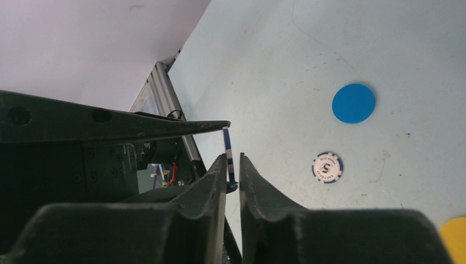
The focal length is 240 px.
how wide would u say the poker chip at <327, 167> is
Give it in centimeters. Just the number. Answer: 3.8
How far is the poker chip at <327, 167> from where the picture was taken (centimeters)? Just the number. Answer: 30.3
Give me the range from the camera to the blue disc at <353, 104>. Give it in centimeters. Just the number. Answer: 29.2
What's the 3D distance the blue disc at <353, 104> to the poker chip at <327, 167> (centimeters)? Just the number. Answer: 8.5
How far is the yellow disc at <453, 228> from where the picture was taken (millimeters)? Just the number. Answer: 214
